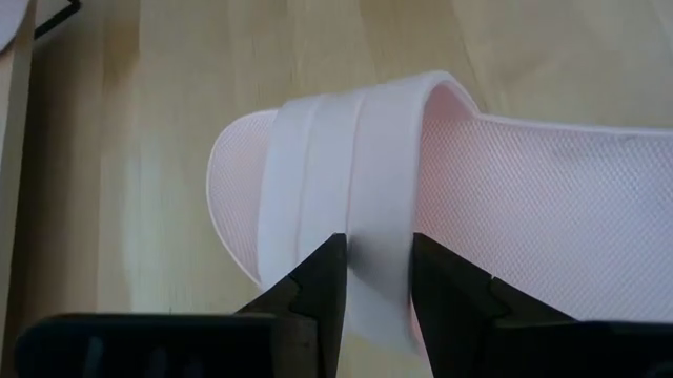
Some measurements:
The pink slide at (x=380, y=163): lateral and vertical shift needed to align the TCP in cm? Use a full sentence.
The planar move that aligns the end effector with the pink slide at (x=380, y=163) is 0.2 cm to the right and 2.8 cm up.
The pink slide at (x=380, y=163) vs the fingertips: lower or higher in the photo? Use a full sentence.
In the photo, the pink slide at (x=380, y=163) appears higher than the fingertips.
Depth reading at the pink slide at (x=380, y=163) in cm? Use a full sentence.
Along the camera's viewing axis, the pink slide at (x=380, y=163) is 10.6 cm out.
